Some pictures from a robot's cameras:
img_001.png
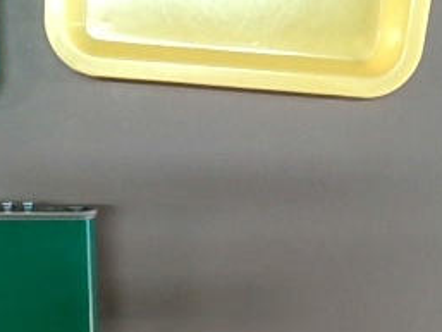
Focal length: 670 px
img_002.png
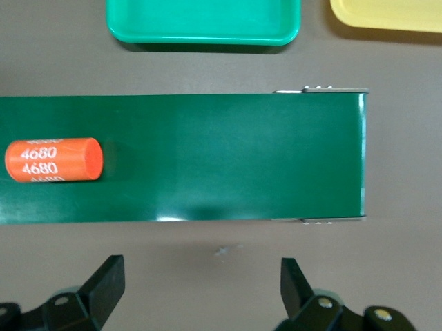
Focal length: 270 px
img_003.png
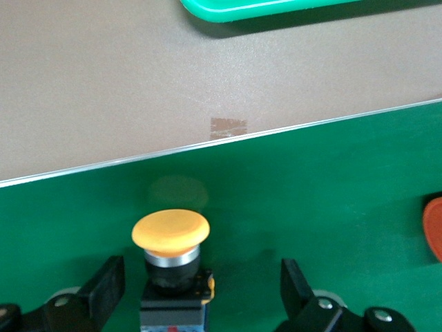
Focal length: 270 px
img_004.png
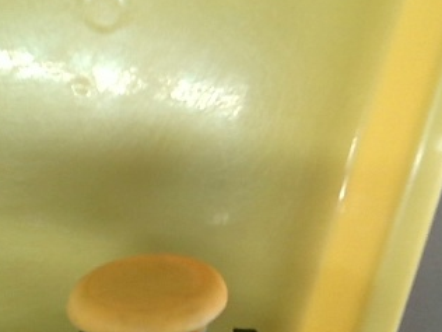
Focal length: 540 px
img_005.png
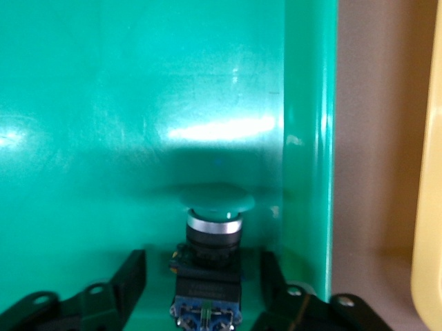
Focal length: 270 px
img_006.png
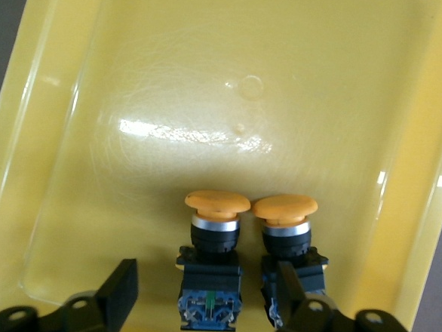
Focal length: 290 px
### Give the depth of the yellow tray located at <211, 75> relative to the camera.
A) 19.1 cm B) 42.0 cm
A

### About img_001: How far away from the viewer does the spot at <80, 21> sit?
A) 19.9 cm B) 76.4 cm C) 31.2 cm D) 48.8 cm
D

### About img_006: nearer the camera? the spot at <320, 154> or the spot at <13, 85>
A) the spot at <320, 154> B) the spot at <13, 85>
B

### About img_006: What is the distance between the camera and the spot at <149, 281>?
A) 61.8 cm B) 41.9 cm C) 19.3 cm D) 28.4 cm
C

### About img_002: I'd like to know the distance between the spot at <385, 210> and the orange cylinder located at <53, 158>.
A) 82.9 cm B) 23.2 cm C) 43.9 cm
C

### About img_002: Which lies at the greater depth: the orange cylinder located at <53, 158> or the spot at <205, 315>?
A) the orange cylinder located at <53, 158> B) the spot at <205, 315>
B

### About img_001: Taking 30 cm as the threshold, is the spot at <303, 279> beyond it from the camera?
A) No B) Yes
B

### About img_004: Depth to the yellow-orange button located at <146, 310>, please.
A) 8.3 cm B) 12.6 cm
B

